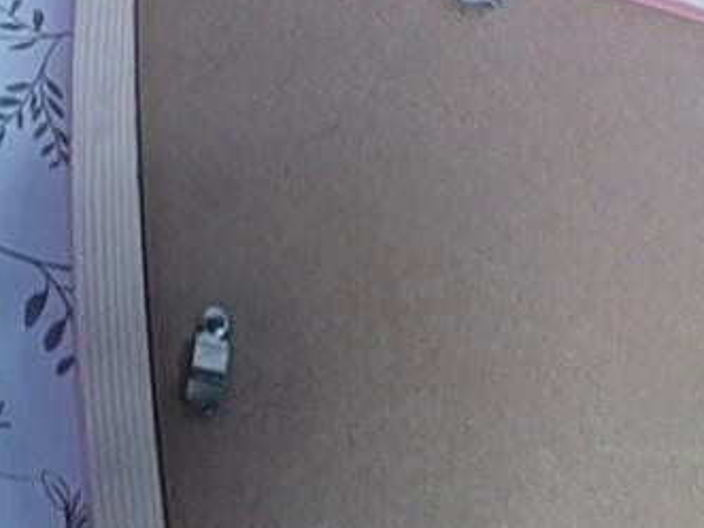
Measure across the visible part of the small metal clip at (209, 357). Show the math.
True size: about 2.5 cm
Edge pixels: (200, 415), (218, 308)
Size in the image = sqrt((218 - 200)^2 + (415 - 308)^2) = 109 px
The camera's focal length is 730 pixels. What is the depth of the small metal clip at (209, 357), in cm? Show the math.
Distance = focal length * true size / size in the image = 730 * 2.5 / 109 = 16.7 cm
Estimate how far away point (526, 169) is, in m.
0.213
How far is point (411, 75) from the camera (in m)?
0.206
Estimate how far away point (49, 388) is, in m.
0.154
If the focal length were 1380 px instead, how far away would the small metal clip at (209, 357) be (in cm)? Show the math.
Distance = focal length * true size / size in the image = 1380 * 2.5 / 109 = 31.7 cm
